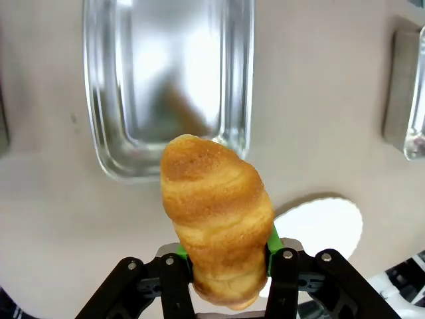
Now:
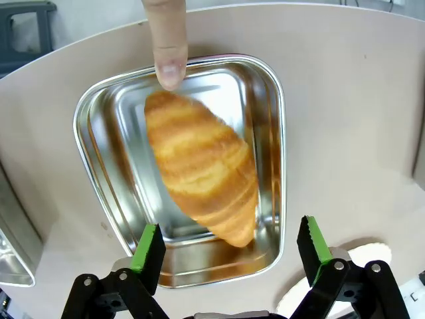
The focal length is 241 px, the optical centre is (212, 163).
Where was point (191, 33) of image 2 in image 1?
out of view
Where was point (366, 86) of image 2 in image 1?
[332, 28]
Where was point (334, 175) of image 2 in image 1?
[300, 104]
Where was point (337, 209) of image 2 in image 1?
[302, 144]
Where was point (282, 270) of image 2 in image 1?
hidden
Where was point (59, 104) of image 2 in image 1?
out of view
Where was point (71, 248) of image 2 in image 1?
[34, 147]
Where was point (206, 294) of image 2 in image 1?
[162, 229]
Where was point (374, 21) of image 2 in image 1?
out of view
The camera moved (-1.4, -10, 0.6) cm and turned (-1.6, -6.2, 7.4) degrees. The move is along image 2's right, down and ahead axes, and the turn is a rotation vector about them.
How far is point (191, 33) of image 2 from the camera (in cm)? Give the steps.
In image 1: out of view, so can't triangulate
Estimated depth ~ 16.2 cm
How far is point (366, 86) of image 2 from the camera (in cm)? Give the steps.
In image 1: (332, 28)
Lens distortion: too large to triangulate
Estimated depth ~ 19.2 cm
